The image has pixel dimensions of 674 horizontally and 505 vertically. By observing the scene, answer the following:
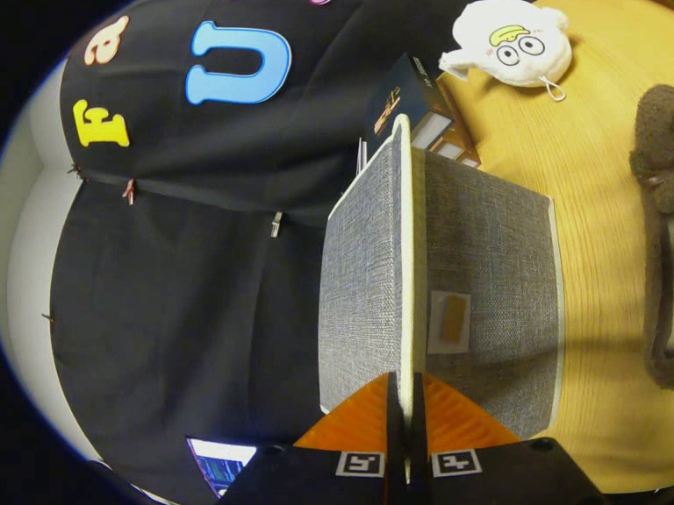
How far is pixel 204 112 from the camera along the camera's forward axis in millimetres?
690

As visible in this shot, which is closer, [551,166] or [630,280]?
[630,280]

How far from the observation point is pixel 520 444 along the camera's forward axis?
0.171 feet

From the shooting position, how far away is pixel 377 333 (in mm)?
161

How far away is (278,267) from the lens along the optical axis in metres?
1.07

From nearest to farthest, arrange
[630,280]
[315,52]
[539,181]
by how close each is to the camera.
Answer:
[630,280] < [539,181] < [315,52]

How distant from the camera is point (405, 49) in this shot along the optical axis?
479 mm

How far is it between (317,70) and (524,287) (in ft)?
2.28

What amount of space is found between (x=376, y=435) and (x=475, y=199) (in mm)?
179

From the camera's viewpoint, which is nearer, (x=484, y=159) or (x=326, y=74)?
(x=484, y=159)

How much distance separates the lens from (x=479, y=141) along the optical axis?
0.36 meters

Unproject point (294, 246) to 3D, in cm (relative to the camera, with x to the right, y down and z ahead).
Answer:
(-16.7, -2.5, 111.2)

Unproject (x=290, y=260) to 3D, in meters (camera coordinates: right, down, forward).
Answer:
(-0.178, 0.035, 1.093)

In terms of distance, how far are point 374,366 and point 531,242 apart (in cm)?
17.2

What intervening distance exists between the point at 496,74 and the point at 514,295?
0.29 m

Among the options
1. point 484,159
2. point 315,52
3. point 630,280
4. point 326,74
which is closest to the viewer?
point 630,280

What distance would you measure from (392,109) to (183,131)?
722mm

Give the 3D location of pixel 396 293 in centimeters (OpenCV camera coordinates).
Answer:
(3.0, 2.4, 14.4)

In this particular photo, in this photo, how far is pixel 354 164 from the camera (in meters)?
0.90

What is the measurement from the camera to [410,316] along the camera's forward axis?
0.13 metres

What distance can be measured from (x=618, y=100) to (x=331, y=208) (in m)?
0.99

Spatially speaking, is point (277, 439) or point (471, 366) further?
point (277, 439)

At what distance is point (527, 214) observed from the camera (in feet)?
0.68
